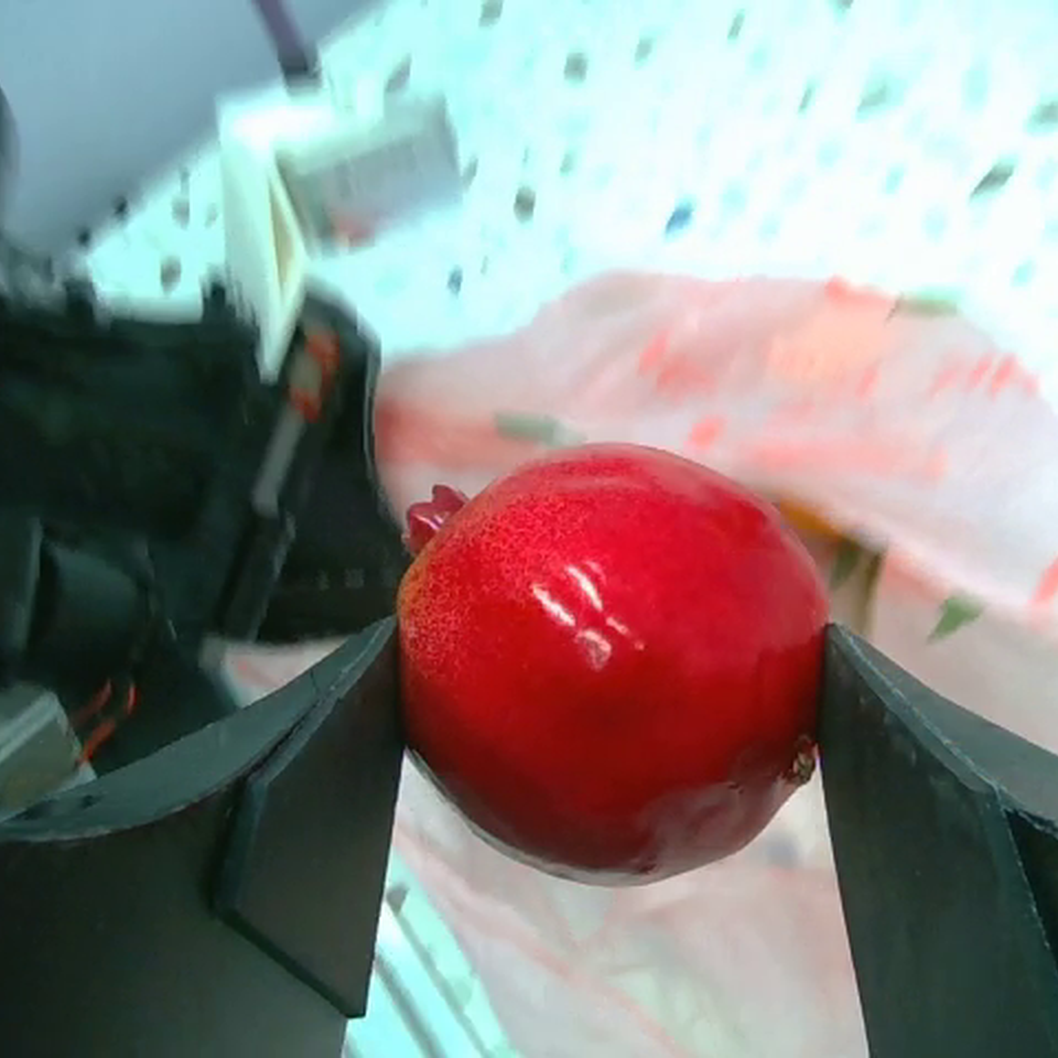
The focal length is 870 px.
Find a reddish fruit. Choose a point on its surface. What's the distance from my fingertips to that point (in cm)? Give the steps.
Where the fingertips would meet: pixel (613, 647), depth ≈ 14.9 cm
Reddish fruit: pixel (611, 618), depth ≈ 11.5 cm
Forward = object depth − fingertip depth = 11.5 − 14.9 = -3.4 cm
Right of the fingertips ≈ 0.0 cm
Down from the fingertips ≈ -0.8 cm
Straight-line distance = √(forward² + right² + down²) = √((-3.4)² + 0.0² + (-0.8)²) = 3.5 cm
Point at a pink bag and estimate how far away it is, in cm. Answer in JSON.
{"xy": [660, 964], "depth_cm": 33.0}
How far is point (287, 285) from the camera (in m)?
0.196
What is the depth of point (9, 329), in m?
0.180
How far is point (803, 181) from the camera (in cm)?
42.3
